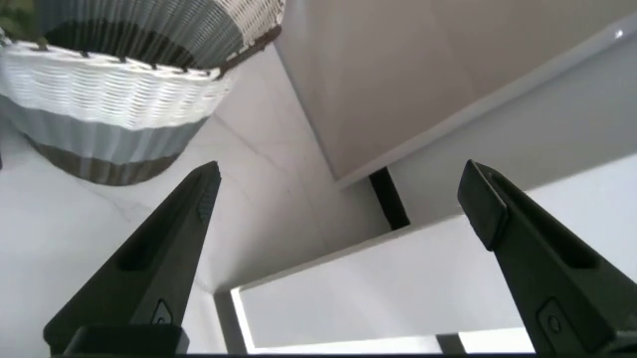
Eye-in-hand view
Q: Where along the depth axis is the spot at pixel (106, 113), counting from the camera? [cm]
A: About 45.2 cm
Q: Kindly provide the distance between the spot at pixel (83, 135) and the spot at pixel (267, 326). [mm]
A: About 478 mm
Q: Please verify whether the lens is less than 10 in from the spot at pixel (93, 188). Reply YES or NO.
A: NO
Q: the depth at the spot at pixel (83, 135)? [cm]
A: About 50.2 cm
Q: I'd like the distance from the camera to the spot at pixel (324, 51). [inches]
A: About 47.9 in
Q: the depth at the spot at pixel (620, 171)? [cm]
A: About 27.9 cm
